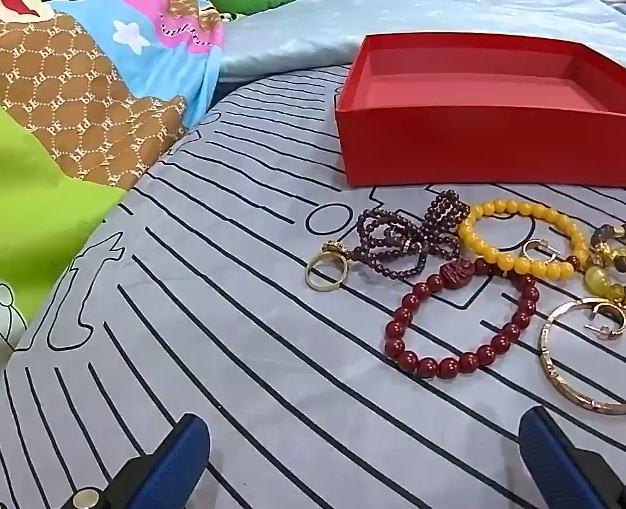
| pixel [605, 158] distance from viewpoint (cm) | 17.9 |
| pixel [390, 296] depth estimate (cm) | 16.7 |
| pixel [140, 101] camera distance (cm) | 40.6 |
| depth of pixel [346, 188] (cm) | 23.6 |
